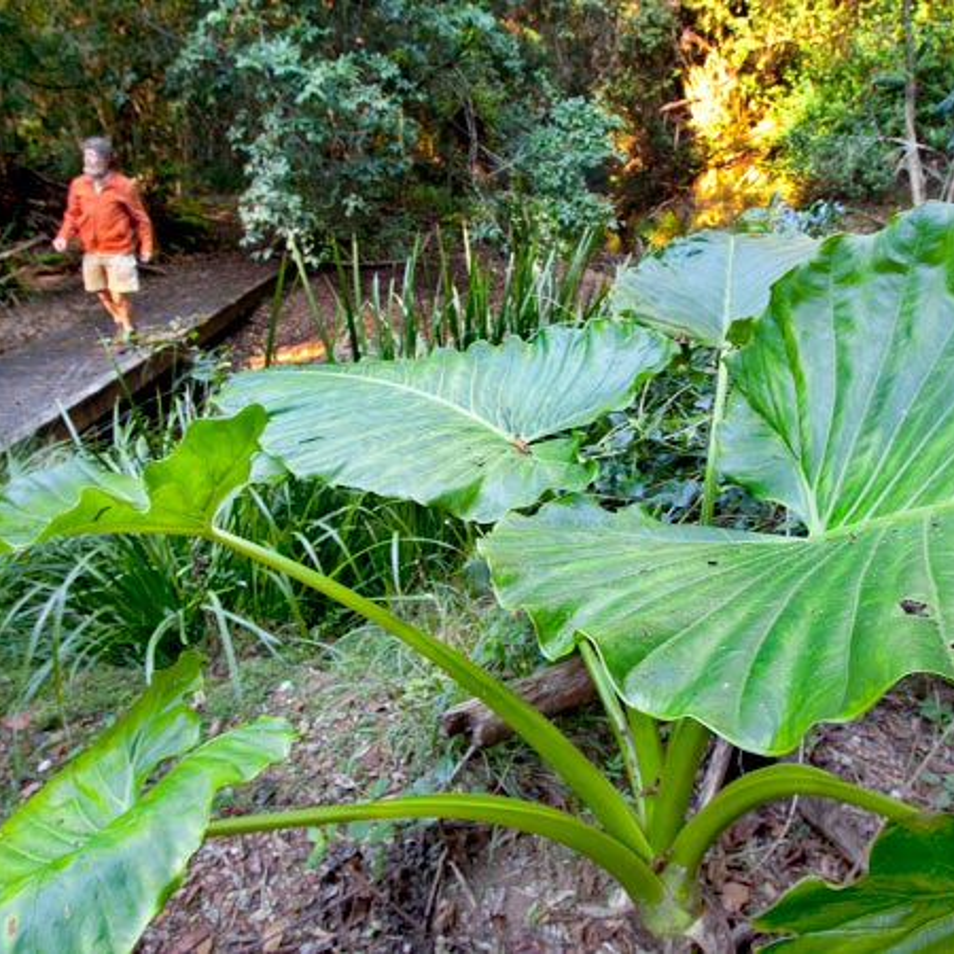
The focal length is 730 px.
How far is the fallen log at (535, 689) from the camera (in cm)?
123.1
